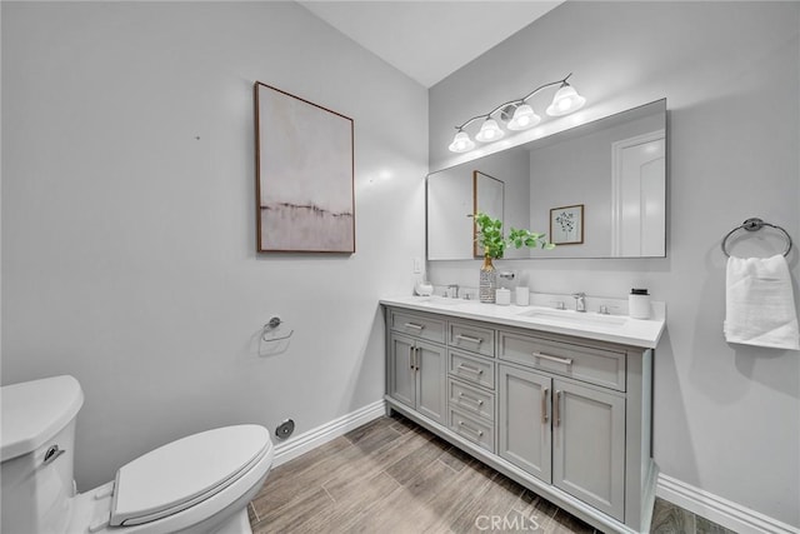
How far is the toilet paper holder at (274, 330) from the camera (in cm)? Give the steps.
Edges: (261, 332), (294, 331)
Actual size ~ 17.8 cm
Size in the image = sqrt((294 - 261)**2 + (332 - 331)**2) = 33 px
Focal length ~ 290 px
Distance = focal length * actual size / size in the image = 290 * 17.8 / 33 = 156.4 cm
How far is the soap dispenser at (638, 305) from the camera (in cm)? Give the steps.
Edges: (639, 288), (639, 319)
Actual size ~ 14.8 cm
Size in the image = 319 - 288 = 31 px
Distance = focal length * actual size / size in the image = 290 * 14.8 / 31 = 138.5 cm
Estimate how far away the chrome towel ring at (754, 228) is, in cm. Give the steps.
Edges: (720, 243), (793, 243)
Actual size ~ 29.1 cm
Size in the image = 793 - 720 = 73 px
Distance = focal length * actual size / size in the image = 290 * 29.1 / 73 = 115.6 cm
